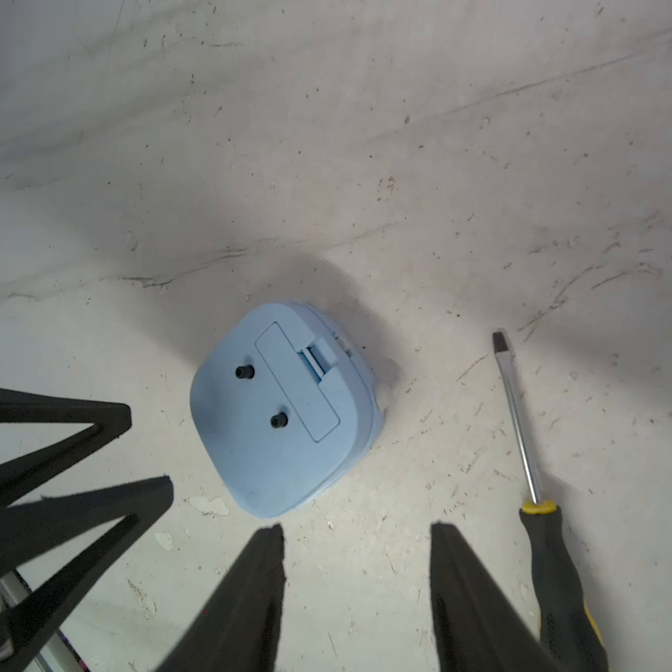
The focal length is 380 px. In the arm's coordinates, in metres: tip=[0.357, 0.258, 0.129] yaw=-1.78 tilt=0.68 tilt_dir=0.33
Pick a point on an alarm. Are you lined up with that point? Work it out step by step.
Alarm: pixel (278, 433)
Where the gripper would land if it went straight down: (435, 458)
Offset right in the image ~ -0.069 m
Offset up in the image ~ 0.013 m
Image right, in the arm's axes = (cos(yaw), sin(yaw)) = (cos(-1.78), sin(-1.78)) = (-0.208, -0.978)
Image up, in the arm's axes = (-sin(yaw), cos(yaw)) = (0.978, -0.208)
Move = offset right * image right + offset up * image up = -0.069 * (-0.208, -0.978) + 0.013 * (0.978, -0.208) = (0.027, 0.065) m
New position = tip + move = (0.357, 0.258) + (0.027, 0.065) = (0.384, 0.323) m
Length of the move = sqrt(0.027**2 + 0.065**2) = 0.070 m
Lined up (within 0.02 m)? 0.070 >= 0.02, so no
